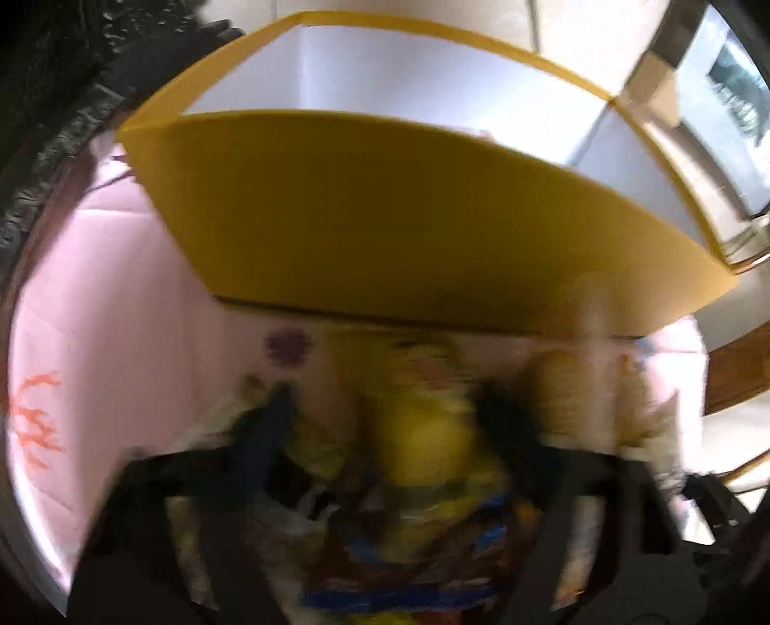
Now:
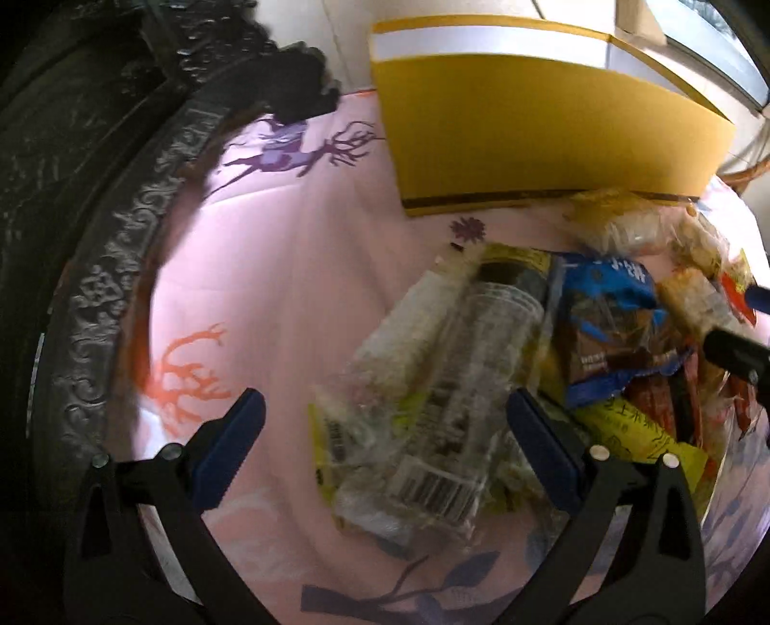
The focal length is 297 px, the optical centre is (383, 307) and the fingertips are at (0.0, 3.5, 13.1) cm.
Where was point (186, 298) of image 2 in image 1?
[38, 331]
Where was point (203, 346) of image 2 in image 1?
[46, 391]
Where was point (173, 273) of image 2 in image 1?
[33, 294]
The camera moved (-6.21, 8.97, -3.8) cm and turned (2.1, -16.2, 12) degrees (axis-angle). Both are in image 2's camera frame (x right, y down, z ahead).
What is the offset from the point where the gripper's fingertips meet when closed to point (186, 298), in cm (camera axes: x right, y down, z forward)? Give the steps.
Match in image 1: (38, 331)
Lens distortion: too large to triangulate
Depth ≈ 22.3 cm
Right of the camera ≈ -17.6 cm
Down from the camera ≈ -0.8 cm
From the fingertips = (right, down, depth) − fingertips = (-17.6, -0.8, 22.3) − (0.0, 3.5, 13.1) = (-17.6, -4.3, 9.2) cm
If I closed now, would that point be between the fingertips? no
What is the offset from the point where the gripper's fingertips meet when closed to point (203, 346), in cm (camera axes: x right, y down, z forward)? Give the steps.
Match in image 1: (46, 391)
Lens distortion: too large to triangulate
Depth ≈ 20.2 cm
Right of the camera ≈ -14.3 cm
Down from the camera ≈ 3.1 cm
From the fingertips = (right, down, depth) − fingertips = (-14.3, 3.1, 20.2) − (0.0, 3.5, 13.1) = (-14.3, -0.4, 7.1) cm
If I closed now, would that point be between the fingertips? no
